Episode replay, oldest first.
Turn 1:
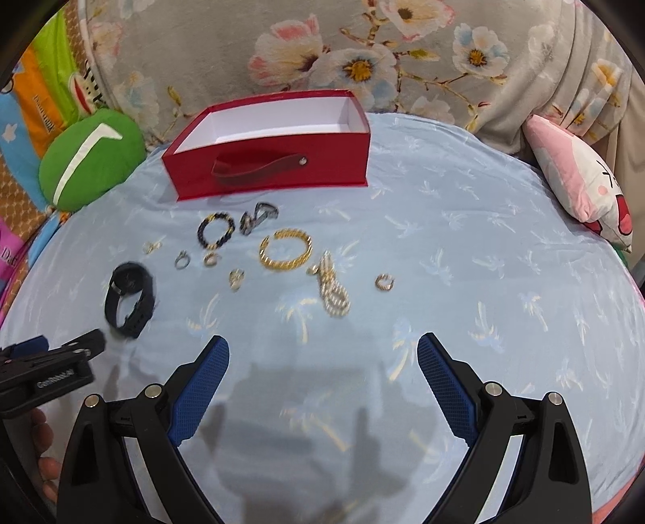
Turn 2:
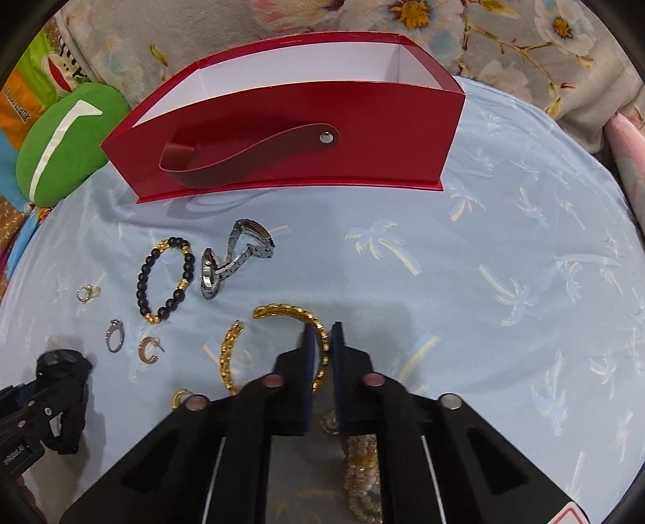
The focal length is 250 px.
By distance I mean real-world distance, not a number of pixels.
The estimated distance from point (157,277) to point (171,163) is four inches.
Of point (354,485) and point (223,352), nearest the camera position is point (354,485).
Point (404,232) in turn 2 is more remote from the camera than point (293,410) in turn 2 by four inches.
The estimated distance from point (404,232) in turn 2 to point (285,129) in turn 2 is four inches.
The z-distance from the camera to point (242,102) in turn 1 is seventeen inches.
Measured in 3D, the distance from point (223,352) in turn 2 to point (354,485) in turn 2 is four inches.
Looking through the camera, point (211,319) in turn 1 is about eight inches away.
